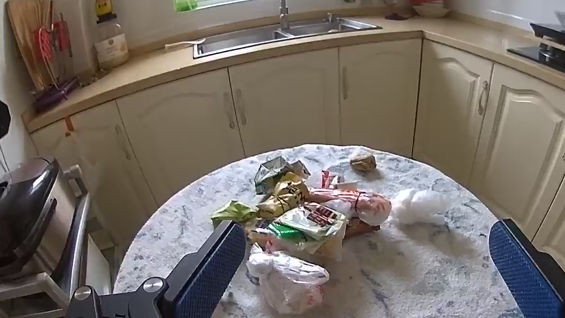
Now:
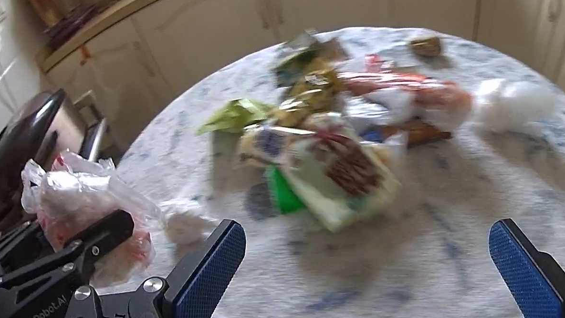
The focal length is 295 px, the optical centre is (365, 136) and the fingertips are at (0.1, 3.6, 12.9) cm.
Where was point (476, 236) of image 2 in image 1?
[395, 287]
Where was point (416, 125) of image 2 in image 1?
[354, 222]
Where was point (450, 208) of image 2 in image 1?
[378, 272]
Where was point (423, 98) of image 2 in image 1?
[357, 205]
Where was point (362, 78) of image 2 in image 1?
[319, 192]
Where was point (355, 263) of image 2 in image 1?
[321, 306]
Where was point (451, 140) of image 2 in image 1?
[379, 231]
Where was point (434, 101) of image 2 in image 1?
[365, 207]
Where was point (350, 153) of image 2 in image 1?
[315, 240]
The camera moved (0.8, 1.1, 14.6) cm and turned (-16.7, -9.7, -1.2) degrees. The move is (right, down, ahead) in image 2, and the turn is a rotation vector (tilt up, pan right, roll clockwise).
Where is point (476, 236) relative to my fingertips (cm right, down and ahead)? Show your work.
Same point in image 1: (395, 287)
Lens distortion: too large to triangulate
Estimated depth ≈ 19.2 cm
Right of the camera ≈ 8.0 cm
Down from the camera ≈ 7.2 cm
Offset = (right, down, depth) − fingertips = (8.0, 7.2, 19.2) − (0.1, 3.6, 12.9) = (7.9, 3.6, 6.3) cm
Is that point where the fingertips would close? no
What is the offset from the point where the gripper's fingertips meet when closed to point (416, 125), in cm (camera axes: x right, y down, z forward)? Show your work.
Same point in image 1: (354, 222)
Lens distortion: small
With the camera's turn undone = (354, 222) rotated by (16.7, 9.7, 1.2) degrees = (403, 134)
Disparity in x = 403 − 416 = -13 px
Pixels from centre = 403 − 365 = 38 px
Depth = (focal length × move right − pixels from centre × move ahead) / disparity = (295 × 0.8 − 38 × 14.6) / (-13) = (236 − 554.8) / (-13) = -318.8 / (-13) = 24.5 cm
Right of the camera = (x − centre x) × depth / focal length = (416 − 365) × 24.5 / 295 = 4.2 cm
Down from the camera = (y − centre y) × depth / focal length = (125 − 136) × 24.5 / 295 = -0.9 cm
Offset = (right, down, depth) − fingertips = (4.2, -0.9, 24.5) − (0.1, 3.6, 12.9) = (4.1, -4.5, 11.6) cm
Is that point where the fingertips would close? no
